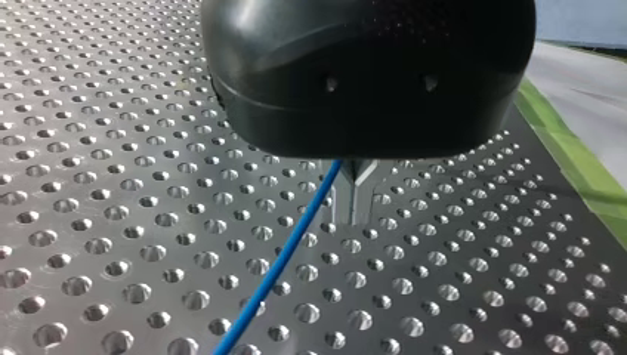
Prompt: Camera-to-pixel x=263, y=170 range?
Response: ~9.2 in

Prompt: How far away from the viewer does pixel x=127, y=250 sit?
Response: ~6.8 in

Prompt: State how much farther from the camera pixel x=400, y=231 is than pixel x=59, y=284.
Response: ~2.4 in

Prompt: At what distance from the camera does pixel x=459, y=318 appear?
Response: ~7.0 in

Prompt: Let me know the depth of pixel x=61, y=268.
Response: ~6.3 in

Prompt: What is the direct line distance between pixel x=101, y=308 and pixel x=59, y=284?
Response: ~0.7 in

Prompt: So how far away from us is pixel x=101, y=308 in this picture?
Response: ~5.9 in

